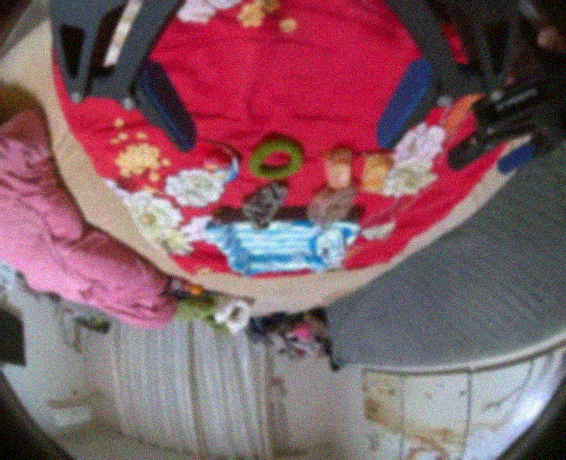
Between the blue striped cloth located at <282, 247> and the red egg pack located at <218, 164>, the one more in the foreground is the red egg pack.
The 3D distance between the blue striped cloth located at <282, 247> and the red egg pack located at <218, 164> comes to 38.1 cm.
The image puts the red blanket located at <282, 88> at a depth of 22.7 cm.
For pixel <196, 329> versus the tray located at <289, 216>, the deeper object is pixel <196, 329>.
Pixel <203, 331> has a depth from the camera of 227.8 cm.
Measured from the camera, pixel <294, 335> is 185.3 cm away.
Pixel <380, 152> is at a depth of 33.3 cm.
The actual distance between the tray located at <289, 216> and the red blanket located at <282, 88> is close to 27.1 cm.
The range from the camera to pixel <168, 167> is 31.6 cm.
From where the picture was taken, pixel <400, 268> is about 95.0 cm away.
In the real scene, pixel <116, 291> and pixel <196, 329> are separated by 210.2 cm, point to point.
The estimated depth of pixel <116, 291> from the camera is 59.4 cm.
